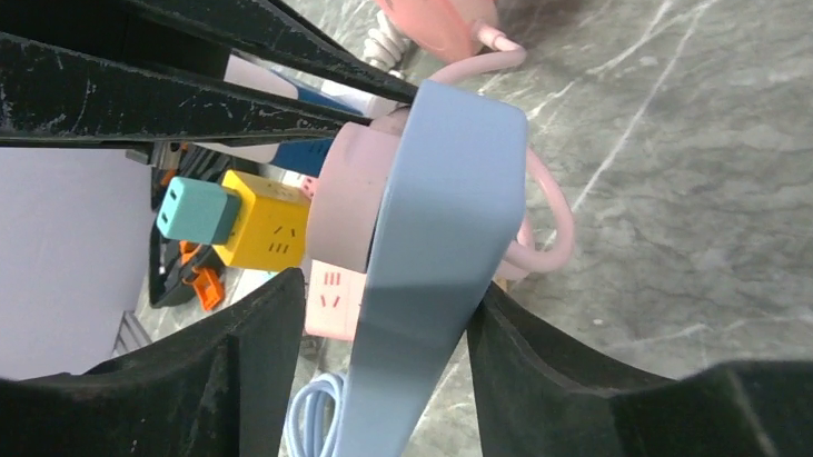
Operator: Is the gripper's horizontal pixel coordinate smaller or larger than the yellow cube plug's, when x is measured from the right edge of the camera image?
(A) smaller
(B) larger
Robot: A
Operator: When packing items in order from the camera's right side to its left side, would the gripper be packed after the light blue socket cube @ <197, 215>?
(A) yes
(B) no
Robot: B
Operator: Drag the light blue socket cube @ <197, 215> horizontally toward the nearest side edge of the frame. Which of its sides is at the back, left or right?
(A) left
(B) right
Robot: B
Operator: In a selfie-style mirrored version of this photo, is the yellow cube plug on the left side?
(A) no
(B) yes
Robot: A
